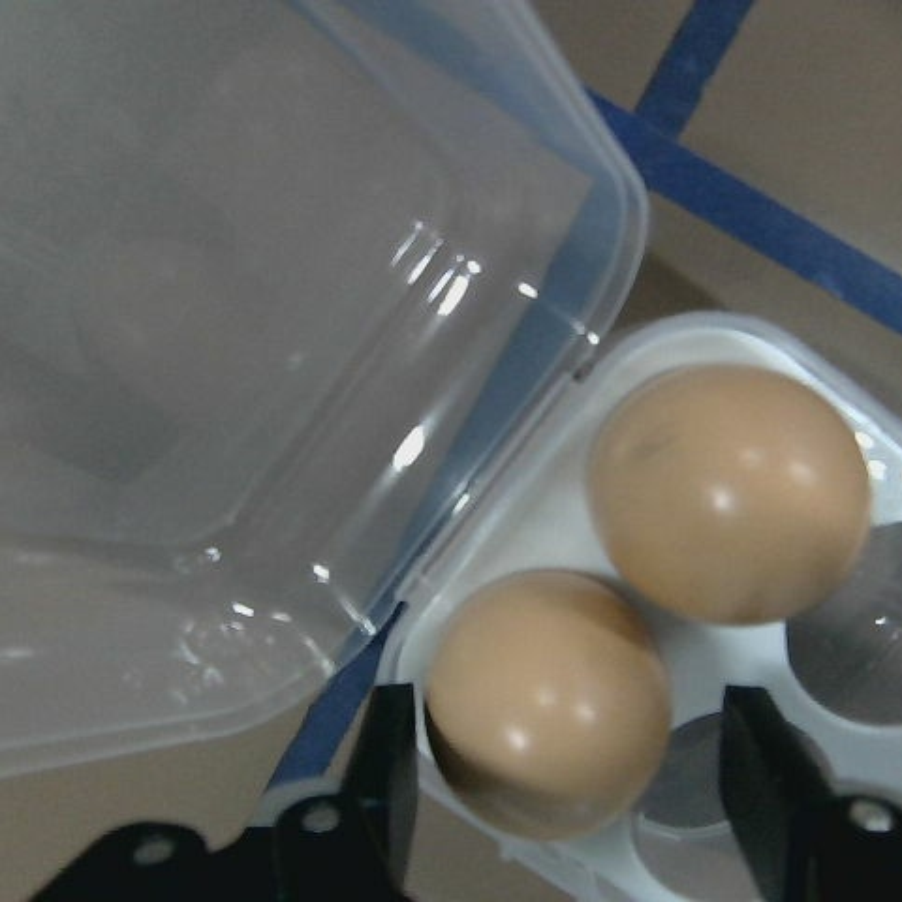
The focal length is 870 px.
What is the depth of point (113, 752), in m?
0.193
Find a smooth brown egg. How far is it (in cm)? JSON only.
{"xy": [547, 696], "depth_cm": 13.1}
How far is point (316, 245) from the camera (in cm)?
17.2
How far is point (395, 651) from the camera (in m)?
0.156
